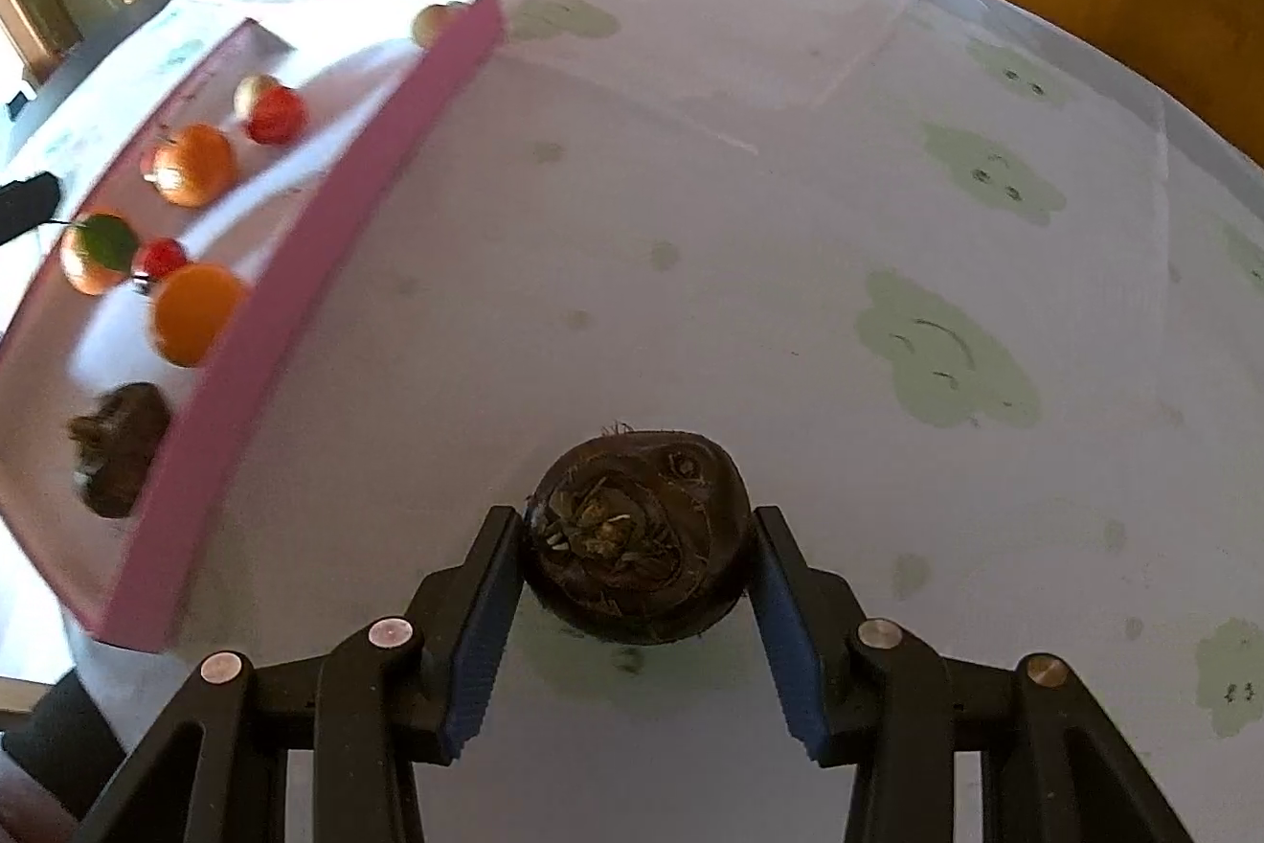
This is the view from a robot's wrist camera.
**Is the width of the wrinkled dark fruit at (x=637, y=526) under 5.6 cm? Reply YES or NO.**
YES

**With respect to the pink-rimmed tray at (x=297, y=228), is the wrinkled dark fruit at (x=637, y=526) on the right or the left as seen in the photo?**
right

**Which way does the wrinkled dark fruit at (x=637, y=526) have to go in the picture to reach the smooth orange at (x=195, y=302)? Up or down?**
up

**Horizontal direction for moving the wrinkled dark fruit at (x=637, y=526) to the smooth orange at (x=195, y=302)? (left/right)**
left

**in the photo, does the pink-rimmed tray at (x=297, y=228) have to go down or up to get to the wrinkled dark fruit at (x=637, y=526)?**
down

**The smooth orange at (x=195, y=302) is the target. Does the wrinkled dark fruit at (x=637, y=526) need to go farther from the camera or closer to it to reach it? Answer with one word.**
farther

